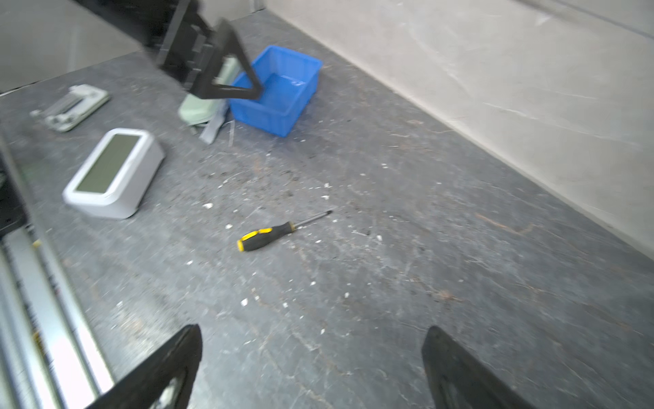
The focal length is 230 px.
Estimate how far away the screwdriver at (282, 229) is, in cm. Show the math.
True size ~ 15.6 cm
Edges: (238, 246), (332, 211)
Size in the image = sqrt((332 - 238)**2 + (246 - 211)**2) = 100 px
Distance from the camera = focal length * true size / size in the image = 230 * 15.6 / 100 = 35.9 cm
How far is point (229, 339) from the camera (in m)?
0.287
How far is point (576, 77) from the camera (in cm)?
37.8
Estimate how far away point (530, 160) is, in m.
0.476
